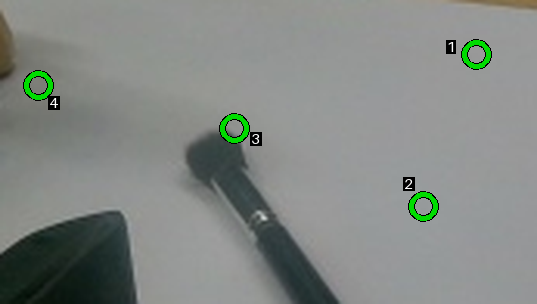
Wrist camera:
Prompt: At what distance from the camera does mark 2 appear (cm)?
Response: 24.5

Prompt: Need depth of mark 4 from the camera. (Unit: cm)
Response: 40.5

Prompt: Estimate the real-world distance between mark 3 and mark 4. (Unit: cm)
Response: 13.8

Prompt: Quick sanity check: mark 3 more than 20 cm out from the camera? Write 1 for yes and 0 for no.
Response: 1

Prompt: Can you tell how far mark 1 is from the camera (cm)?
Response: 35.7

